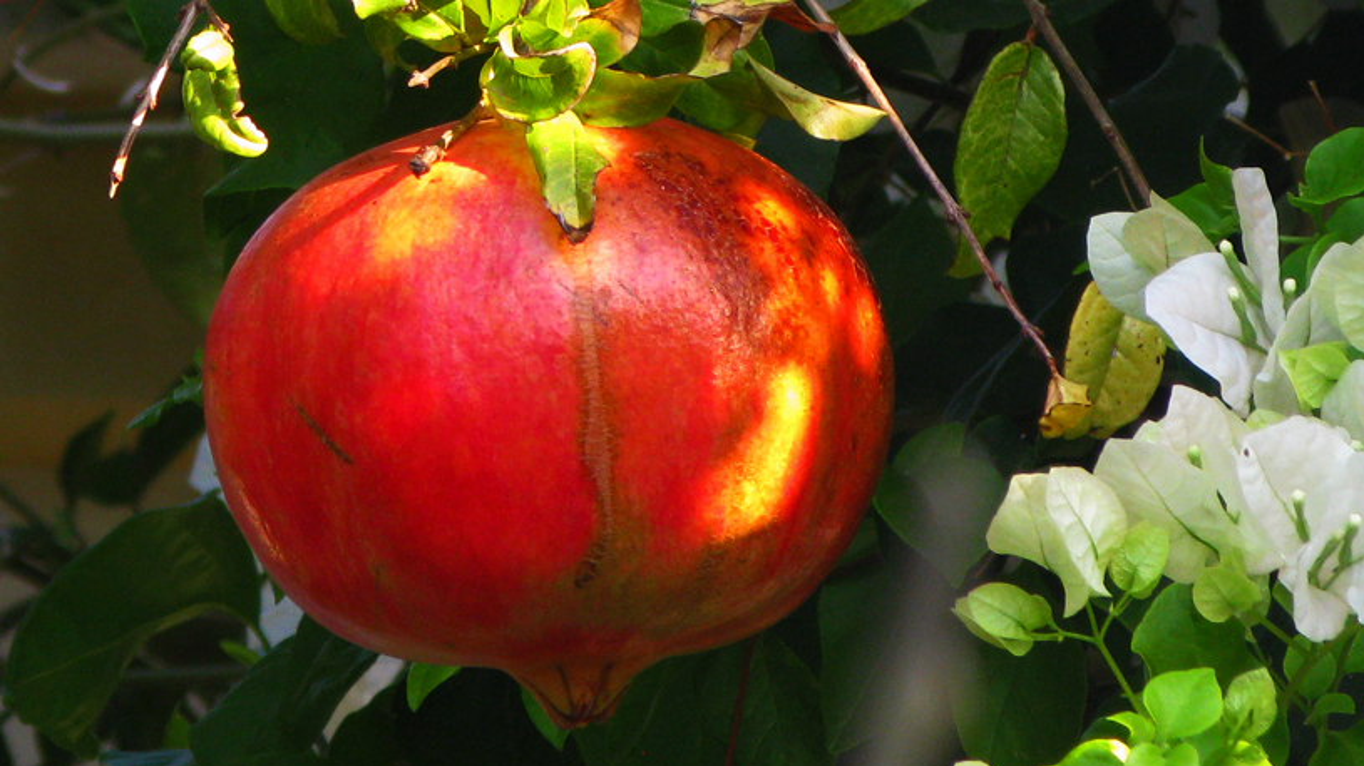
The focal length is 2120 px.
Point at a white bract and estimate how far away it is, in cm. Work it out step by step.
Location: (1227, 298)
Endpoints: (1220, 395), (1254, 168)
Size in the image = sqrt((1254 - 1220)**2 + (395 - 168)**2) = 230 px
Actual size ~ 3.6 cm
Distance from the camera = focal length * actual size / size in the image = 2120 * 3.6 / 230 = 33.2 cm
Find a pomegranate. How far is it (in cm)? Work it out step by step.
Location: (551, 407)
Endpoints: (210, 412), (887, 397)
Size in the image = sqrt((887 - 210)**2 + (412 - 397)**2) = 677 px
Actual size ~ 9.6 cm
Distance from the camera = focal length * actual size / size in the image = 2120 * 9.6 / 677 = 30.1 cm
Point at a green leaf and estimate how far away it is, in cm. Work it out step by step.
Location: (1008, 142)
Endpoints: (969, 275), (1035, 45)
Size in the image = sqrt((1035 - 969)**2 + (275 - 45)**2) = 239 px
Actual size ~ 4.1 cm
Distance from the camera = focal length * actual size / size in the image = 2120 * 4.1 / 239 = 36.4 cm
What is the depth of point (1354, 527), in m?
0.294
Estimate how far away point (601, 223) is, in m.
0.298
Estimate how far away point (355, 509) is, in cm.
29.9
